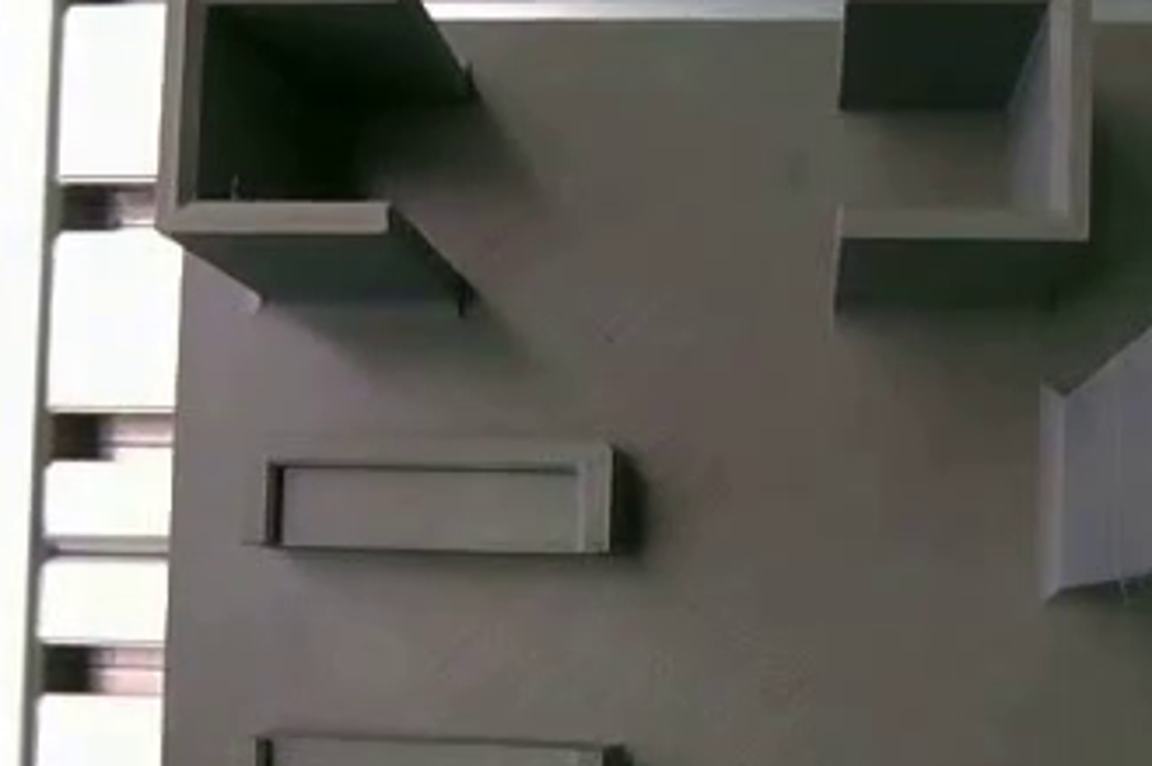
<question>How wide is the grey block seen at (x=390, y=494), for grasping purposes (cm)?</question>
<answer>1.7 cm.</answer>
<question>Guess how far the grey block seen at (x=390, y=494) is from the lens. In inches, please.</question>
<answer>8.5 in.</answer>
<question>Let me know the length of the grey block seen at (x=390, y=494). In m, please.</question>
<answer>0.055 m.</answer>
